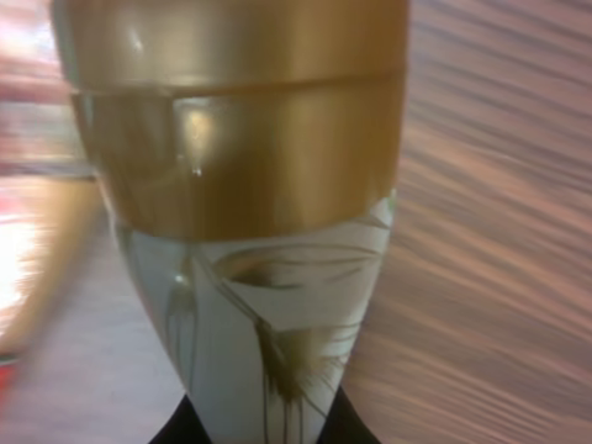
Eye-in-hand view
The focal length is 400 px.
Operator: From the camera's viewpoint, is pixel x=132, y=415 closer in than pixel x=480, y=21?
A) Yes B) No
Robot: B
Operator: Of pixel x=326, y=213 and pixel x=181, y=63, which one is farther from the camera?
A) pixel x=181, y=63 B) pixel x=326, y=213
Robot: B
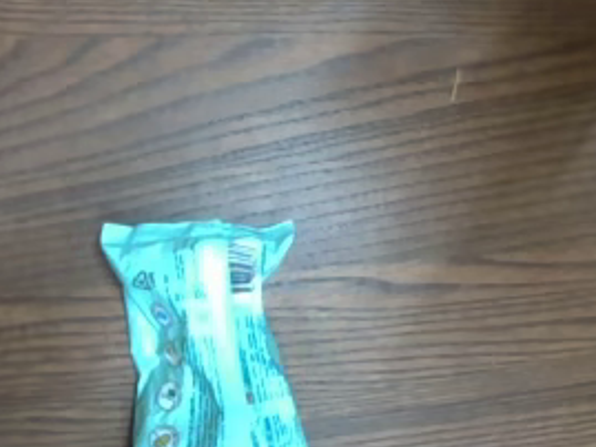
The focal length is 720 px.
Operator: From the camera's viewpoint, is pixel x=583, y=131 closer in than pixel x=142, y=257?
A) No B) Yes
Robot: A
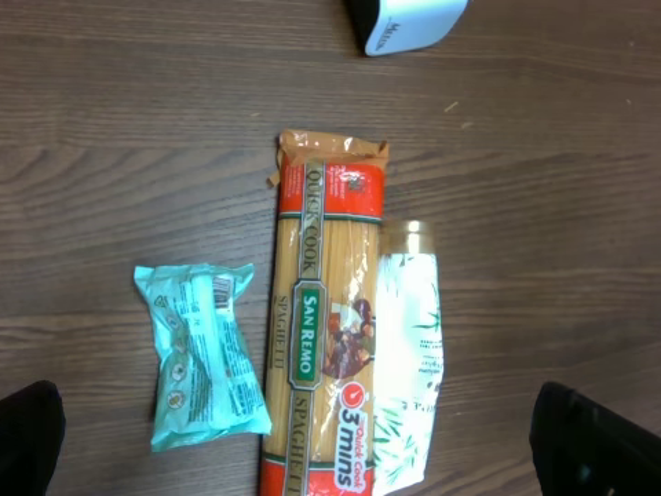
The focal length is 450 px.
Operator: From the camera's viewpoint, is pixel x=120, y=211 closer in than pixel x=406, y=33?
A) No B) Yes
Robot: B
